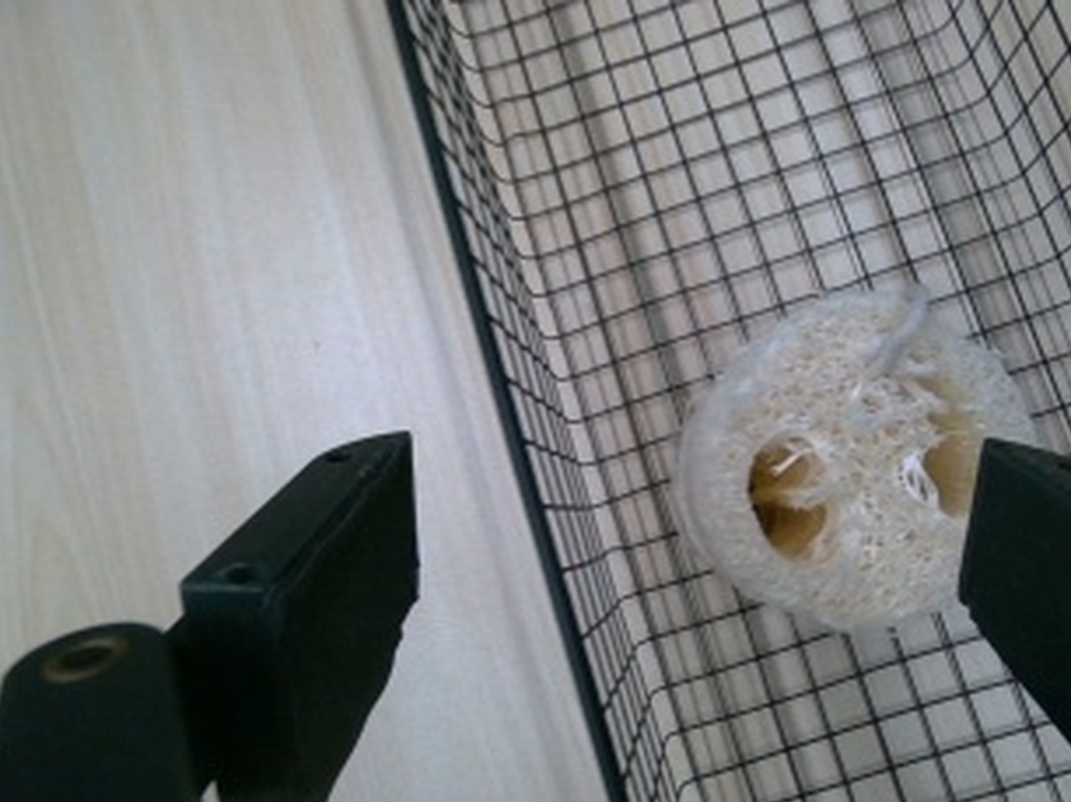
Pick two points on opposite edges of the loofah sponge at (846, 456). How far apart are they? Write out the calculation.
Real size ≈ 6.1 cm
Edges: (773, 604), (925, 300)
Size in the image = √((925 − 773)² + (604 − 300)²) = 340 px
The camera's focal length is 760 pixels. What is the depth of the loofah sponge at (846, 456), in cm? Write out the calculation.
Distance = focal length × real size / size in the image = 760 × 6.1 / 340 = 13.6 cm
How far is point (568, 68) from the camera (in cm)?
24.1
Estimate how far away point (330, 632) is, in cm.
7.3
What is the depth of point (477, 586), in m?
0.225
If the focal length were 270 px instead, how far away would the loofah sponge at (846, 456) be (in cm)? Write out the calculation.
Distance = focal length × real size / size in the image = 270 × 6.1 / 340 = 4.8 cm
